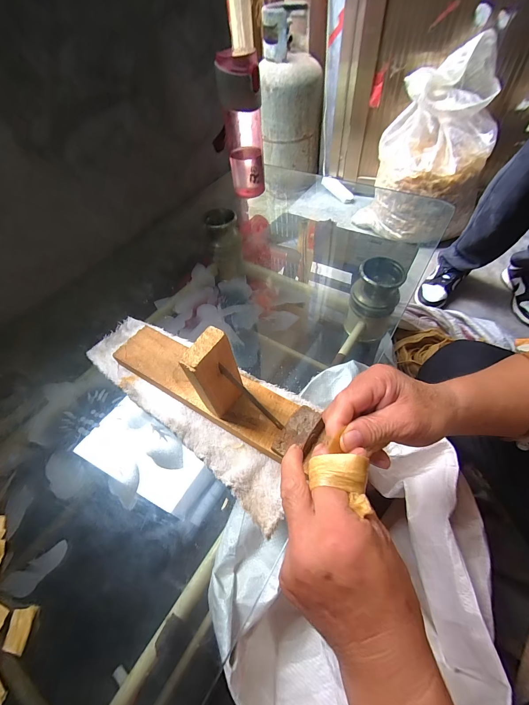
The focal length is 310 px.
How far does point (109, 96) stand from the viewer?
17.80 inches

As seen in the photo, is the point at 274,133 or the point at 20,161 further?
the point at 274,133

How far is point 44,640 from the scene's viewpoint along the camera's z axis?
1.675 feet

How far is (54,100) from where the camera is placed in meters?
0.400

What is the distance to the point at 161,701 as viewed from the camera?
43.2 centimetres

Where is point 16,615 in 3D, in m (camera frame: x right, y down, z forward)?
(-0.203, 0.216, 0.251)

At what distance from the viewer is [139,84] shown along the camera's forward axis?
0.484 m

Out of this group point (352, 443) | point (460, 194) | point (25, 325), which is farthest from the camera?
point (460, 194)

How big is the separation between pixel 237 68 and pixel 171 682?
3.087ft

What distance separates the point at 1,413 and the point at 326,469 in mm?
395

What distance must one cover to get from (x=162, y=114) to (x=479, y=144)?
116.0cm

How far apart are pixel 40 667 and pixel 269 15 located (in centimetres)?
194.9

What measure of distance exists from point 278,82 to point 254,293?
1.345 meters

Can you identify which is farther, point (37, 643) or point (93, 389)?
point (37, 643)

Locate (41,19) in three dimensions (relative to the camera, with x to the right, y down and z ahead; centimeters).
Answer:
(-26.2, -39.1, 35.9)

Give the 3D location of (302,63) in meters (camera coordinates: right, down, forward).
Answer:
(0.163, -1.247, 1.318)

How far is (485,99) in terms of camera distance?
1093 mm

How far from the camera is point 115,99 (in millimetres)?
460

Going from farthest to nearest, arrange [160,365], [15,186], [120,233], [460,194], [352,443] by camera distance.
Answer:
[460,194] → [120,233] → [15,186] → [160,365] → [352,443]

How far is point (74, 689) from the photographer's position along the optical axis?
19.01 inches

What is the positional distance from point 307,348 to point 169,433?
690mm

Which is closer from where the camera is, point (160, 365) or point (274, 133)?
point (160, 365)

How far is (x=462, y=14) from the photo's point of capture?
1.075 meters
